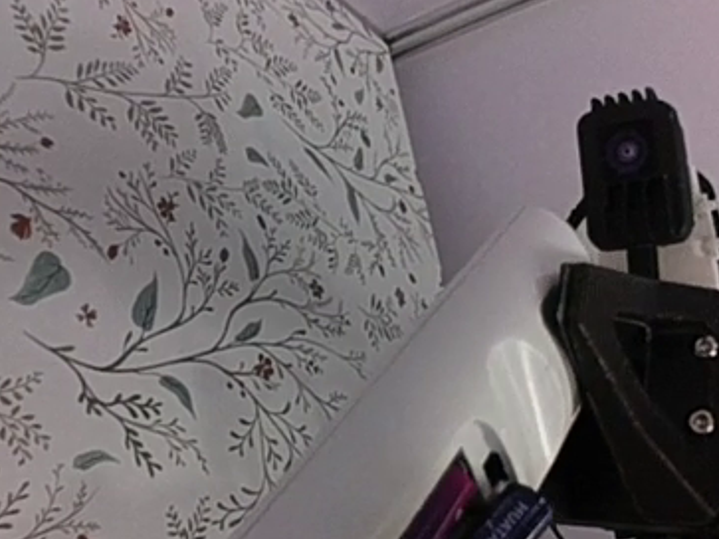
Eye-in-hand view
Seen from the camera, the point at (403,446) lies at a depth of 10 cm.
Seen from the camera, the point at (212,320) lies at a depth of 36 cm.
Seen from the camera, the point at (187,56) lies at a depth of 41 cm.
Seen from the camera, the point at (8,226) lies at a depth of 26 cm.
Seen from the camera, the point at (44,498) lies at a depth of 24 cm.
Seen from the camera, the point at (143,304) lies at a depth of 32 cm.
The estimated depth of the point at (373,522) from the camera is 9 cm.
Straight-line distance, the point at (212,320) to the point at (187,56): 17 cm.
